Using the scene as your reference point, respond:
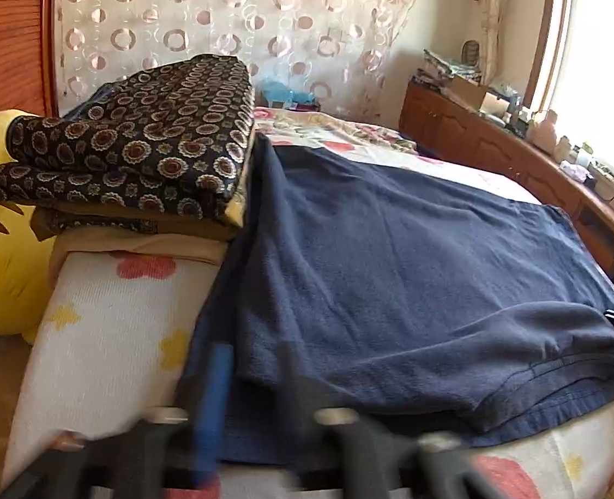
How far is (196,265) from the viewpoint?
204 millimetres

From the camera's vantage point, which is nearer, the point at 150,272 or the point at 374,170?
the point at 150,272

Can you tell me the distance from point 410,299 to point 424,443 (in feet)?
0.503

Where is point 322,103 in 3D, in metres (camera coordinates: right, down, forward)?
(0.126, -0.941, 2.052)

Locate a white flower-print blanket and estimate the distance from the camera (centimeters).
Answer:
(107,340), 14.5 centimeters

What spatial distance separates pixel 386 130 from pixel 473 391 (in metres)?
1.603

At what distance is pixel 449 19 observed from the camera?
6.084ft

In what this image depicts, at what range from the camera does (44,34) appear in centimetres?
69.3

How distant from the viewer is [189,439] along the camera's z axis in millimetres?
61

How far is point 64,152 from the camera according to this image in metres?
0.158

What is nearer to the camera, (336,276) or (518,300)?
(336,276)

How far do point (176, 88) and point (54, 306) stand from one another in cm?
24.7

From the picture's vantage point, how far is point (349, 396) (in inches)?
5.43

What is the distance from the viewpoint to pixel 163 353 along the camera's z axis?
0.489ft

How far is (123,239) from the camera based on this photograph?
7.67 inches

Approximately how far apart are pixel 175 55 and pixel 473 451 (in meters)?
2.113

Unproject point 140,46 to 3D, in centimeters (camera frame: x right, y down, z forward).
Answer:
(-90.2, -121.3, 152.6)
